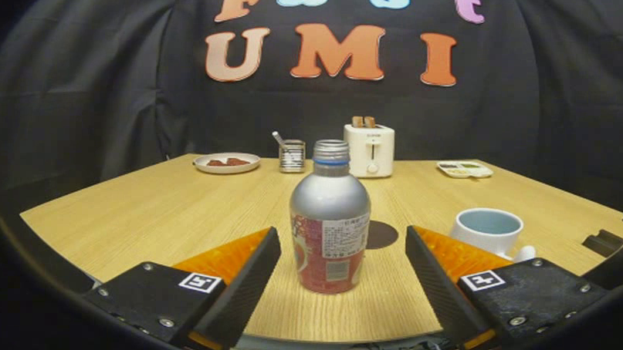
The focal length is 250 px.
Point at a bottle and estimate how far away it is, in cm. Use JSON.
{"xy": [330, 219], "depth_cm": 17.8}
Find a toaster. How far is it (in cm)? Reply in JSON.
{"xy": [369, 149], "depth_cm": 62.9}
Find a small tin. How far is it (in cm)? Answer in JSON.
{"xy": [292, 156], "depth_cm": 67.1}
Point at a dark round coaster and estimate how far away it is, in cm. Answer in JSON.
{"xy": [384, 234], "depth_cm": 33.9}
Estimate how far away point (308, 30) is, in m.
0.847
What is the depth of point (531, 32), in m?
0.749
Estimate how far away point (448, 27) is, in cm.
81.1
